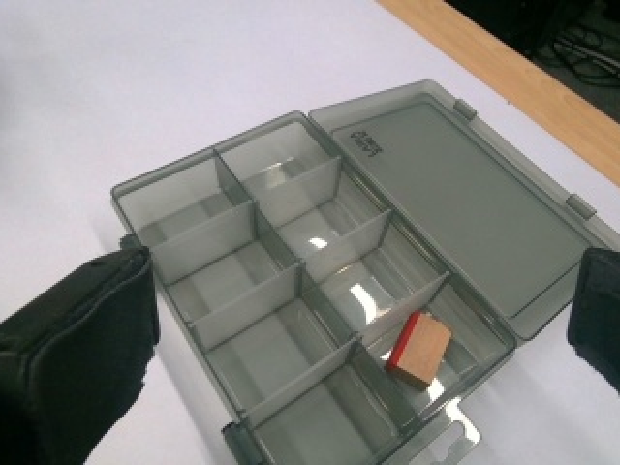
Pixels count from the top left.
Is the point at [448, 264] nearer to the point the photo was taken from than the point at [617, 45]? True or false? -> true
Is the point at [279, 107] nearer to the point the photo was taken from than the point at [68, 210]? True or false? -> false
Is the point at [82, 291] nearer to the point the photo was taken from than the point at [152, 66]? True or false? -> true
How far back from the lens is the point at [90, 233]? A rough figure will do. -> The camera is 27 cm from the point at [90, 233].
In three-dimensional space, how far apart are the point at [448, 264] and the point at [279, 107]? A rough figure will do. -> Around 20 cm, point to point.
